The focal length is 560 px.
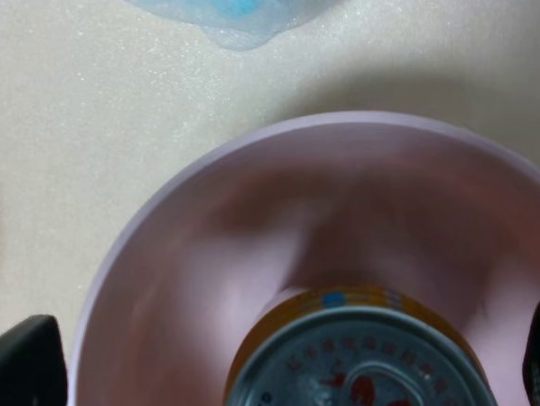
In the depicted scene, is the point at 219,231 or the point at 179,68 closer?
the point at 219,231

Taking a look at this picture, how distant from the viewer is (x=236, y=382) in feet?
0.419

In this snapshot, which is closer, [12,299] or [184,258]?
[184,258]

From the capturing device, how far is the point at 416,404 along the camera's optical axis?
4.83 inches

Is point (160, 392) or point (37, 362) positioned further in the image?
point (160, 392)

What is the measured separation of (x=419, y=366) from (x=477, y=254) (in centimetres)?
8.3

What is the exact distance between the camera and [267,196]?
0.644 feet

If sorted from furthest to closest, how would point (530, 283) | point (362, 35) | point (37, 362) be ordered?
point (362, 35) > point (530, 283) > point (37, 362)

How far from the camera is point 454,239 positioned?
19.6cm

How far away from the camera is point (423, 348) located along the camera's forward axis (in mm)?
123

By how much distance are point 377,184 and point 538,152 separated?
0.215 ft

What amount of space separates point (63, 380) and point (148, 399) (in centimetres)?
7.0

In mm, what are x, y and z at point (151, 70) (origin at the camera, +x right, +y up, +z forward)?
(-46, 52, 225)

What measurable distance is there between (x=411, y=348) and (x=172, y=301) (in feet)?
0.322

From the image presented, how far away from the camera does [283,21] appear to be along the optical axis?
21.1cm

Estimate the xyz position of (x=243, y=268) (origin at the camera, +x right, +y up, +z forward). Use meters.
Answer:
(-0.010, -0.024, 0.206)

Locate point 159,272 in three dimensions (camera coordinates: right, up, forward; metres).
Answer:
(-0.037, -0.024, 0.191)

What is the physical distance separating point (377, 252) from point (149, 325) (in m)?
0.084

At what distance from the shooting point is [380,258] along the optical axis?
0.673ft

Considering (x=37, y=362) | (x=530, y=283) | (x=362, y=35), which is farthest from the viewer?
(x=362, y=35)

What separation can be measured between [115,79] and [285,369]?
0.147 metres

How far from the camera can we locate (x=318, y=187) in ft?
0.645

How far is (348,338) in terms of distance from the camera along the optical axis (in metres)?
0.125
